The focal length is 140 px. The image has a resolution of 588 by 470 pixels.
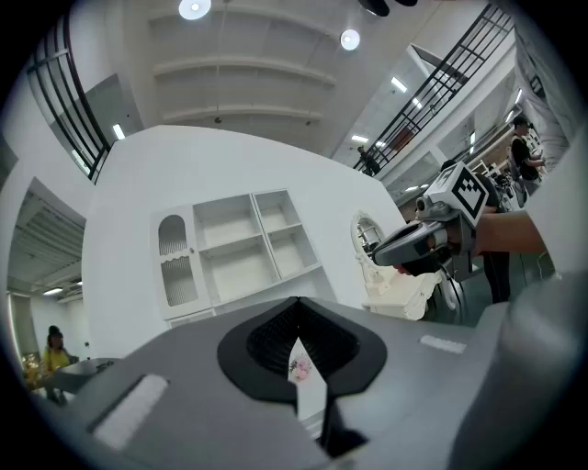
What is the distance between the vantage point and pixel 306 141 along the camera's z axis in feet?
14.87

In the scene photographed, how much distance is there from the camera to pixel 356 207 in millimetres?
1574

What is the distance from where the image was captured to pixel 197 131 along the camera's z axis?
1.28m

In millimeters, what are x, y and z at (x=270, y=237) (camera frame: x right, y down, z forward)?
(-170, 32, 954)

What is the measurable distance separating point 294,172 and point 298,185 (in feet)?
0.67

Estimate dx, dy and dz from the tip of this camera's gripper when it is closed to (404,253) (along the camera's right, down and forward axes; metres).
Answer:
(0.135, -0.026, 0.042)

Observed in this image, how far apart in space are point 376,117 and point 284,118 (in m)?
3.21

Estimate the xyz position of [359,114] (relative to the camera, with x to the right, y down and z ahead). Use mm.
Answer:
(2013, -3697, 3291)

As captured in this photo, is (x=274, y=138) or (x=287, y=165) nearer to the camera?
(x=287, y=165)

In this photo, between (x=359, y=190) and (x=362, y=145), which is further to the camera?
(x=362, y=145)

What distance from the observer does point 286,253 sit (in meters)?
1.08

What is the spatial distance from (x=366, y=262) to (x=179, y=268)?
58.41 inches

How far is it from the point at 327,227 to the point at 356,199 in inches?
26.69

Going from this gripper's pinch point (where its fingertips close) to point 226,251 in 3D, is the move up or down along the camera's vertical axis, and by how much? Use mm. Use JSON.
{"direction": "down", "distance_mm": 71}

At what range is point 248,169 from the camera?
127.2cm

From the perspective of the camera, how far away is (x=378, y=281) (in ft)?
3.78

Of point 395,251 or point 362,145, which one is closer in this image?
point 395,251

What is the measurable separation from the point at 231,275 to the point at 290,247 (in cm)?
50.0

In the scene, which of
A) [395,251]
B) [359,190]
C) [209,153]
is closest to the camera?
[395,251]

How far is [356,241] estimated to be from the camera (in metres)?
1.33

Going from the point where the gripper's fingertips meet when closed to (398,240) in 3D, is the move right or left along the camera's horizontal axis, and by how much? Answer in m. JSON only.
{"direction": "right", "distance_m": 0.136}

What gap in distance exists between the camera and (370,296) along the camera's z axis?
116.2 centimetres

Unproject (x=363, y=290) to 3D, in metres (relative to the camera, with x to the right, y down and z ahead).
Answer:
(0.652, 0.553, 1.186)

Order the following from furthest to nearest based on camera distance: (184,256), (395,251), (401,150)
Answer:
1. (401,150)
2. (184,256)
3. (395,251)

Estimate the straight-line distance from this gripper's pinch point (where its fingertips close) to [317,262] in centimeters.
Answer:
80.8

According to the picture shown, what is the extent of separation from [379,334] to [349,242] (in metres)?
1.38

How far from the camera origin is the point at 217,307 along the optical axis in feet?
2.19
